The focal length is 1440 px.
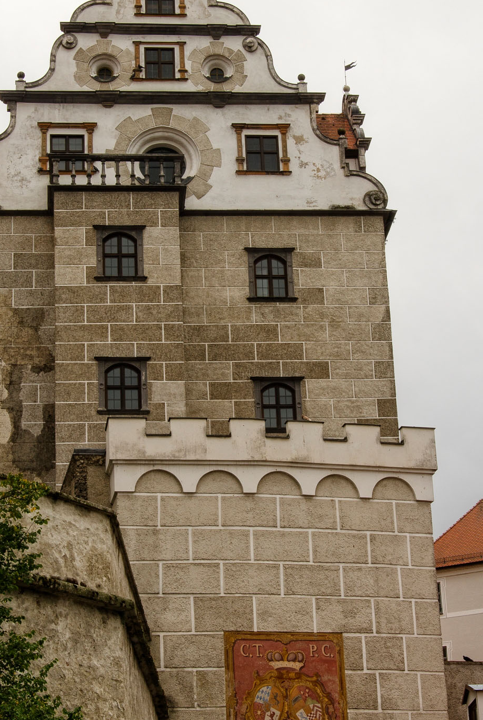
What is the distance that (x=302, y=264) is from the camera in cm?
2969

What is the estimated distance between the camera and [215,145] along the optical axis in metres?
30.5

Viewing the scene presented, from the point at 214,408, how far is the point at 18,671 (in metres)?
15.9

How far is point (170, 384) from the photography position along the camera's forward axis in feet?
90.2

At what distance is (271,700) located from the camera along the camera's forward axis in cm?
2045

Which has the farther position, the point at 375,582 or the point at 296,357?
the point at 296,357

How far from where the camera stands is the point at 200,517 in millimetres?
21459

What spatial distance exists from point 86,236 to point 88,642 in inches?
524

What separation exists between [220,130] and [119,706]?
55.0 feet

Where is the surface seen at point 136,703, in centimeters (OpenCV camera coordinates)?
(-128, 419, 1765)

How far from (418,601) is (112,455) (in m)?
5.12

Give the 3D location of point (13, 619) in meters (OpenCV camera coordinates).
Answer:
(-2.02, 2.30, 12.80)

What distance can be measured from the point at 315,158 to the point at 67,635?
16.6m

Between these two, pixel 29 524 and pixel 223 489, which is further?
pixel 223 489

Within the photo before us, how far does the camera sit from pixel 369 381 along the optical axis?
2864 centimetres

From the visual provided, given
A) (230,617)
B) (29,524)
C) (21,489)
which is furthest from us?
(230,617)

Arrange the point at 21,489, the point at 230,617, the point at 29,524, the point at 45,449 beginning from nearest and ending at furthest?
the point at 21,489
the point at 29,524
the point at 230,617
the point at 45,449

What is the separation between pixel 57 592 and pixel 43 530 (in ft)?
2.59

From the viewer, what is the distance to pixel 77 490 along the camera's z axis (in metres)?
22.2

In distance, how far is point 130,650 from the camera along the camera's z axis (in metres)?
17.8

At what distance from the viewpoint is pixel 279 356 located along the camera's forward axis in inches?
1133

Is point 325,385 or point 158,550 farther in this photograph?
point 325,385

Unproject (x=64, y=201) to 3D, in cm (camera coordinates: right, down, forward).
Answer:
(-352, -316, 2857)
